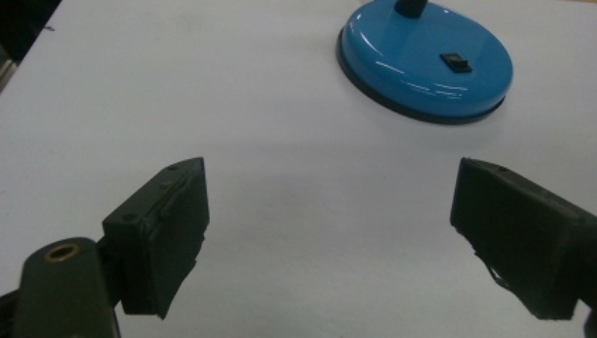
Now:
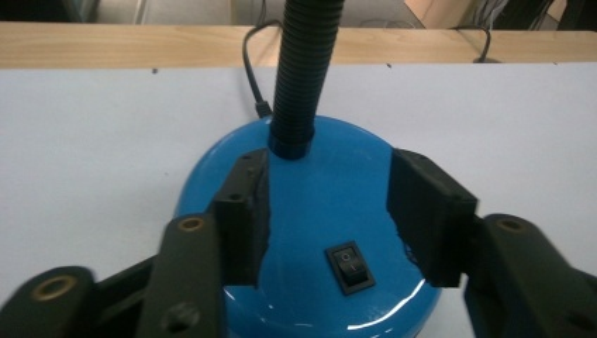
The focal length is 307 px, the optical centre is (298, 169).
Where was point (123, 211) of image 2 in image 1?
[301, 42]
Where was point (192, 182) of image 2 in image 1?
[353, 20]
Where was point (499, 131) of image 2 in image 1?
[546, 38]
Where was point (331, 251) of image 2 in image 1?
[444, 55]
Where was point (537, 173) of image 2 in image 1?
[575, 63]
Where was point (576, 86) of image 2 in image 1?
out of view
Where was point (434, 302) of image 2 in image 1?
[505, 90]
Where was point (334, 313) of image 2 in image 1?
[449, 80]
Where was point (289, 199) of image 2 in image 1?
[414, 33]
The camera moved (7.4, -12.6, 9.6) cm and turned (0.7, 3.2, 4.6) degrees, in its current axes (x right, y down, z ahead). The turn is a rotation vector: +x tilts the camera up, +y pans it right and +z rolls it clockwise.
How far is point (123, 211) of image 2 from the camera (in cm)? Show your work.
Same point in image 1: (301, 42)
Lens distortion: small
Corrected for the turn = (301, 42) rotated by (-0.7, -3.2, -4.6) degrees = (274, 47)
Shift in y = 47 - 211 = -164 px
Pixels from centre = 47 - 169 = -122 px
Depth = (focal length × move down - pixels from centre × move ahead) / shift = (307 × (-12.6) - (-122) × 9.6) / (-164) = (-3868.2 - (-1171.2)) / (-164) = -2697 / (-164) = 16.4 cm
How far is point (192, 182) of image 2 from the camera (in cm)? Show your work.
Same point in image 1: (353, 20)
Lens distortion: small
Corrected for the turn = (353, 20) rotated by (-0.7, -3.2, -4.6) degrees = (323, 22)
Shift in y = 22 - 182 = -160 px
Pixels from centre = 22 - 169 = -147 px
Depth = (focal length × move down - pixels from centre × move ahead) / shift = (307 × (-12.6) - (-147) × 9.6) / (-160) = (-3868.2 - (-1411.2)) / (-160) = -2457 / (-160) = 15.4 cm
